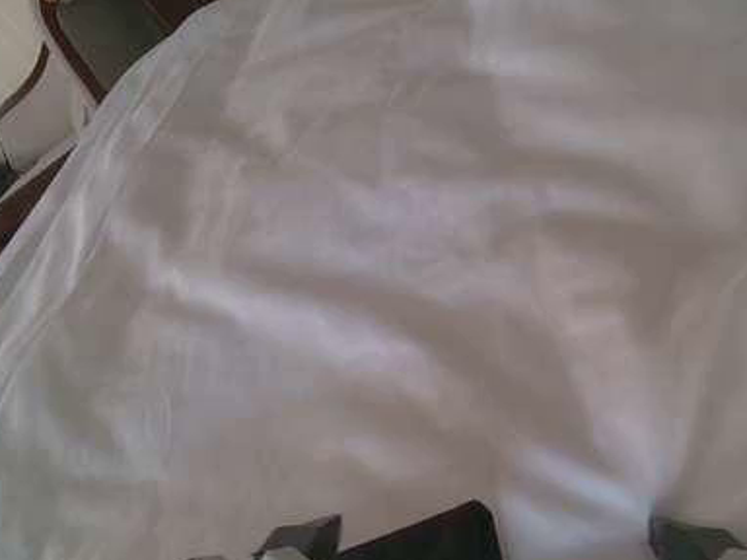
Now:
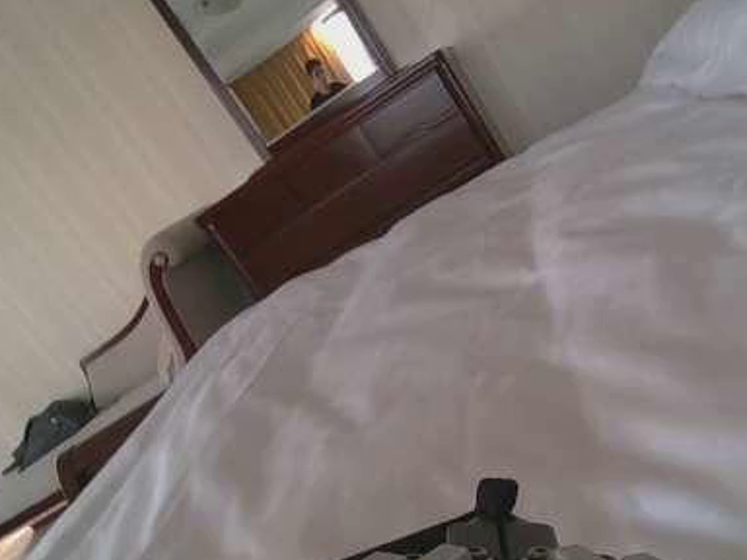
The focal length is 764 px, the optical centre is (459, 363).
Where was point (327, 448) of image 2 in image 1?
[243, 176]
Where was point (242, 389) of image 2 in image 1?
[153, 128]
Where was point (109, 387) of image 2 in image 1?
[25, 148]
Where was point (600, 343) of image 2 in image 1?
[519, 41]
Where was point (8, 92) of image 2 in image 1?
out of view
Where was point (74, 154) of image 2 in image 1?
out of view
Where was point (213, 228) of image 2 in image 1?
out of view
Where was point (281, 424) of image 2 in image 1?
[195, 159]
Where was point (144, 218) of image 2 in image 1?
out of view
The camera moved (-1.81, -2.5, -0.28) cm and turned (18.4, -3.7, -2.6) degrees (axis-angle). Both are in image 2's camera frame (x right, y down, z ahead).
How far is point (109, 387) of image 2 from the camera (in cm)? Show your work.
Match in image 1: (25, 148)
Lens distortion: small
Corrected for the turn = (25, 148) rotated by (-18.4, 3.7, 2.6) degrees = (108, 385)
Shift in y = 385 − 387 = -2 px, too small to triangulate
Depth by eye ≈ 369.4 cm
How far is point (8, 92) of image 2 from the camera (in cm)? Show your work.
Match in image 1: out of view, so can't triangulate
Depth by eye ≈ 330.2 cm
